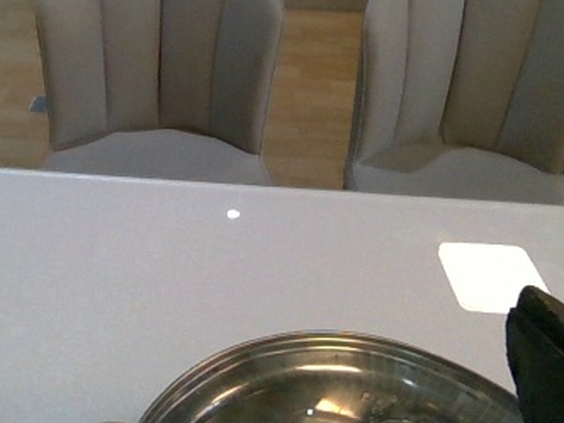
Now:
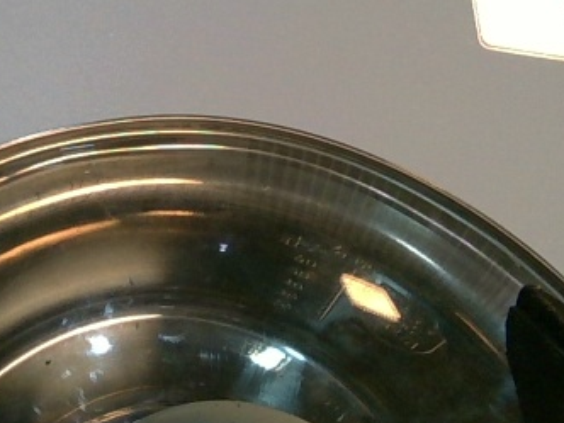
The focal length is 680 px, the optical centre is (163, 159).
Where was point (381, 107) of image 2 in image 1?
[394, 339]
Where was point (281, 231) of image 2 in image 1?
[364, 389]
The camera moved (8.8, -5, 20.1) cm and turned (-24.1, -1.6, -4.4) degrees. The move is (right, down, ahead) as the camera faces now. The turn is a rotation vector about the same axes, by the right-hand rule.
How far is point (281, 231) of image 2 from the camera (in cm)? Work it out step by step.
Same point in image 1: (364, 389)
Lens distortion: small
Corrected for the turn = (364, 389) rotated by (24.1, 1.6, 4.4) degrees = (367, 110)
Parallax in y = 110 - 231 = -121 px
Pixels from centre = 110 - 159 = -49 px
Depth = (focal length * move down - pixels from centre * move ahead) / parallax = (680 * (-5) - (-49) * 20.1) / (-121) = (-3400 - (-984.9)) / (-121) = -2415.1 / (-121) = 20.0 cm
